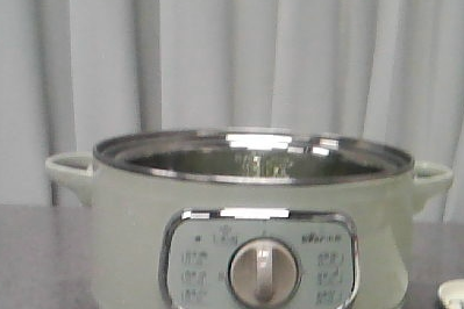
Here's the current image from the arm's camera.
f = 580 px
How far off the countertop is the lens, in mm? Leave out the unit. 204
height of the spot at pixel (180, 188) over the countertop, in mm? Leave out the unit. 130
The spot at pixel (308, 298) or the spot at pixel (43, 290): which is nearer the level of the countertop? spot at pixel (43, 290)
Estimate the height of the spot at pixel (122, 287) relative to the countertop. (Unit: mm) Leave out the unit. 61
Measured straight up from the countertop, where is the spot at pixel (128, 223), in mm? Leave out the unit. 104
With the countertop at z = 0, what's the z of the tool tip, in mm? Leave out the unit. 139
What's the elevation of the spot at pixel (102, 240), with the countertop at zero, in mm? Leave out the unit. 84
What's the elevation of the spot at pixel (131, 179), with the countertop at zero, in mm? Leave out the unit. 131
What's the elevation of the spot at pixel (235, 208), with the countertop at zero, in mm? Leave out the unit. 121
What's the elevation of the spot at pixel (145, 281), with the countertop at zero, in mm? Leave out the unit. 70
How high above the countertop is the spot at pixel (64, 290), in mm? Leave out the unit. 0
